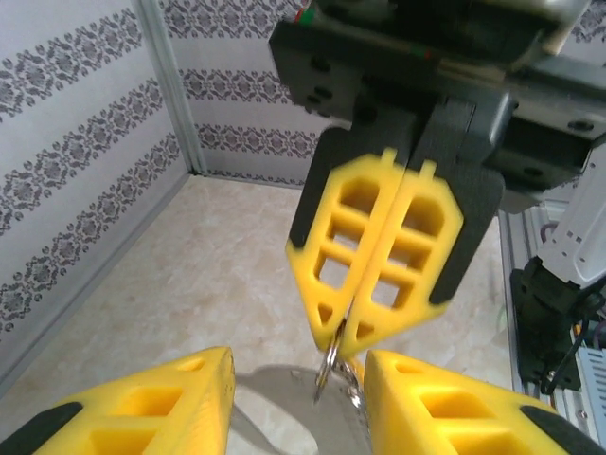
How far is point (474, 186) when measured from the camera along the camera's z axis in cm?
10.1

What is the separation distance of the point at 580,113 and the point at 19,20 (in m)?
0.714

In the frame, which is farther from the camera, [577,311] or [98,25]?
[98,25]

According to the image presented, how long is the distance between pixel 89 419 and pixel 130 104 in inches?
32.42

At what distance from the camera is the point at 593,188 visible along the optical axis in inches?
14.68

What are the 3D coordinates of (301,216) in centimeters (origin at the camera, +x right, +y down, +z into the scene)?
(0.1, -0.4, 11.4)

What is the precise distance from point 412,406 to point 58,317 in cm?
74.6

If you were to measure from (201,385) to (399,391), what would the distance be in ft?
0.124

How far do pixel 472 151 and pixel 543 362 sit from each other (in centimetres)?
54.3

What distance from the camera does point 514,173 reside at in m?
0.132

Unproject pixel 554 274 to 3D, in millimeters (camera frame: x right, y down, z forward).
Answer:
(318, 54, 454)

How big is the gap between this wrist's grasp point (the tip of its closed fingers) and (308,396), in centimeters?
46.3

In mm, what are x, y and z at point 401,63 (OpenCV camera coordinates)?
(30, -48, 106)

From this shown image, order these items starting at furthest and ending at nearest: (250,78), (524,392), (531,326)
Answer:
(250,78)
(531,326)
(524,392)

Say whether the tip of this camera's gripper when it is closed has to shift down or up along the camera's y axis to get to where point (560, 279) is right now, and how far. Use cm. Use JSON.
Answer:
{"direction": "down", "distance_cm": 2.5}

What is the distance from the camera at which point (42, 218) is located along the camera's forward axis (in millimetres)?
621

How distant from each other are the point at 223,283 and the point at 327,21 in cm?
60.1

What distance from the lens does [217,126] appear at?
905 mm

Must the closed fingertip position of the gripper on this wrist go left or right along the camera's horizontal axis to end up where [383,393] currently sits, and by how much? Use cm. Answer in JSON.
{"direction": "right", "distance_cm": 1.7}

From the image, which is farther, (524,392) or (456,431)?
(524,392)

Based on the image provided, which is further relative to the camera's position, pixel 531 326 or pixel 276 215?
pixel 276 215

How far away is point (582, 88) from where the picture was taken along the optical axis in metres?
0.100

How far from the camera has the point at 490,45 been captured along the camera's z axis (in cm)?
9.9

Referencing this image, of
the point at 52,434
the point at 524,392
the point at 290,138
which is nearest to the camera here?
the point at 52,434

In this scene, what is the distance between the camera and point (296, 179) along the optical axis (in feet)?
3.080

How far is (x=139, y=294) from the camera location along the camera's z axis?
2.209 feet

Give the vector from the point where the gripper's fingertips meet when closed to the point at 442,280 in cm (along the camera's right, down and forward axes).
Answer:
(4.1, -2.0, 1.2)
